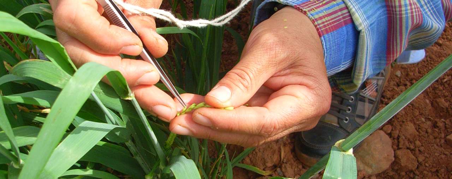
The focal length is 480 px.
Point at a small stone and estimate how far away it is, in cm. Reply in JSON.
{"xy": [374, 153], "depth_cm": 78.1}
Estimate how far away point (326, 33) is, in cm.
61.1
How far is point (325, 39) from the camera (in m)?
0.612
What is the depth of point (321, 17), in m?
0.611
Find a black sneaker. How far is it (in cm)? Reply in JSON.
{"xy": [340, 119], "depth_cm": 80.7}
